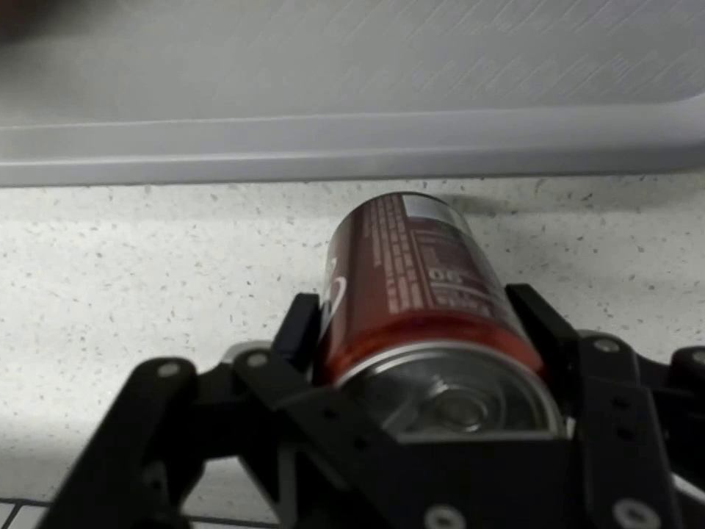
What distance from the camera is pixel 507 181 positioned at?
22.5 centimetres

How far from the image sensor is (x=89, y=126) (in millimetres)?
213

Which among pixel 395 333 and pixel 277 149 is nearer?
pixel 395 333

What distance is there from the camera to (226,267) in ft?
0.82

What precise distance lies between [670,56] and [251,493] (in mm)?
313

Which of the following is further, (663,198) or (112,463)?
(663,198)

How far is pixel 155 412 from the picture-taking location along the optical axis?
0.10 m

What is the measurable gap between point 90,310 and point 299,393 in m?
0.21

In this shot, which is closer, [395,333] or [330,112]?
[395,333]

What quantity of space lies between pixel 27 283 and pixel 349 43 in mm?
197

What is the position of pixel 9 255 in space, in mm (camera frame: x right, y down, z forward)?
(-168, -4, 251)

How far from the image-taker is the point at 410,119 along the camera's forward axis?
0.682 ft

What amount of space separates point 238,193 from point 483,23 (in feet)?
0.38

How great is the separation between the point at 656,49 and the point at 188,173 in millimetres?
176

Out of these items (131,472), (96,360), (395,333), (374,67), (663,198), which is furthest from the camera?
(96,360)

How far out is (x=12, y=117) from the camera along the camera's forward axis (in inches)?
8.39

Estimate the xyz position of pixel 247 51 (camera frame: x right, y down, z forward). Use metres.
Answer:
(-0.040, -0.080, 0.198)

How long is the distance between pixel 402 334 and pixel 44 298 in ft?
0.72

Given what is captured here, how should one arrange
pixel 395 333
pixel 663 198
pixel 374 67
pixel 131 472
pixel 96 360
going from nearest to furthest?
pixel 131 472 → pixel 395 333 → pixel 374 67 → pixel 663 198 → pixel 96 360

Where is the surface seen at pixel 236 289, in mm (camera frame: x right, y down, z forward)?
(-56, 12, 257)

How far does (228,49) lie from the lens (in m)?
0.20

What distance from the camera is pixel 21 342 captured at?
0.918ft

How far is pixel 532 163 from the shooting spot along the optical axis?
0.666 ft
